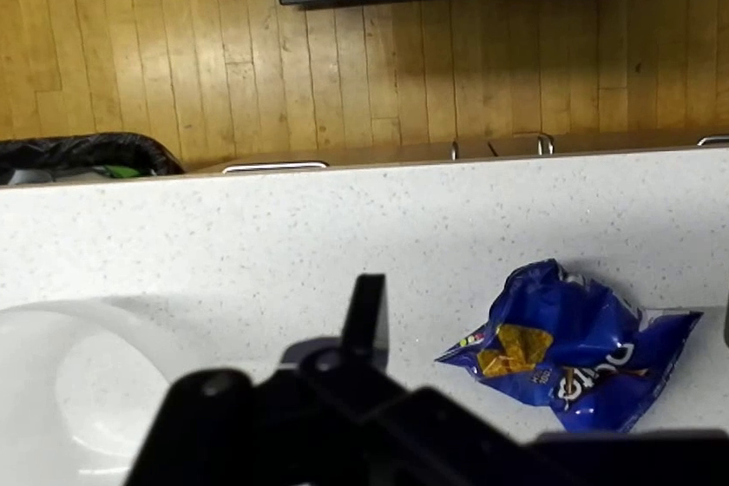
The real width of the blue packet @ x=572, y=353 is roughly 129 millimeters.
